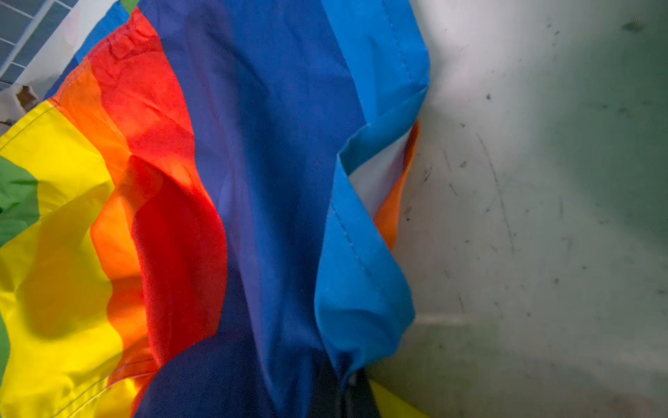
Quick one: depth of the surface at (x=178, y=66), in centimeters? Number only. 17.3
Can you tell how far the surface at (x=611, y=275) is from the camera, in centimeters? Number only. 8.5
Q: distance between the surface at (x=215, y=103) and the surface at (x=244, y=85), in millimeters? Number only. 21
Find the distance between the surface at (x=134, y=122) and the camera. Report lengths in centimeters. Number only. 18.8
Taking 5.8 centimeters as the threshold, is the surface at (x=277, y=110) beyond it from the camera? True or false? True
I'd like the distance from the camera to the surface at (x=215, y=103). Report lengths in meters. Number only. 0.140
